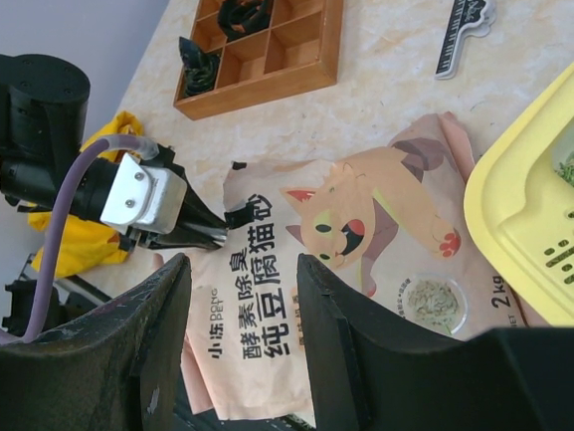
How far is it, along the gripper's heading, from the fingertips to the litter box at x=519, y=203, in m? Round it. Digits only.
0.09
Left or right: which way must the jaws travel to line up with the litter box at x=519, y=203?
right
